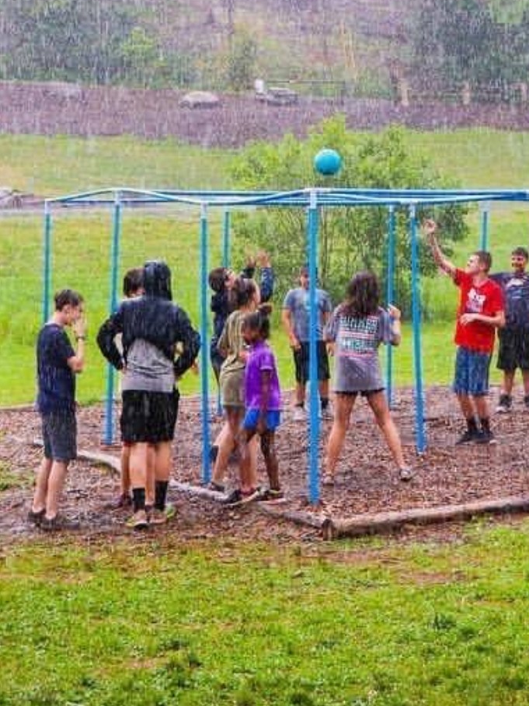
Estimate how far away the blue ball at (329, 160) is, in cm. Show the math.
Edge pixels: (313, 162), (342, 162)
Actual size ≈ 23.2 cm
Apparent size = 342 - 313 = 29 px
Focal length ≈ 1480 px
Depth = focal length · actual size / apparent size = 1480 · 23.2 / 29 = 1184.0 cm
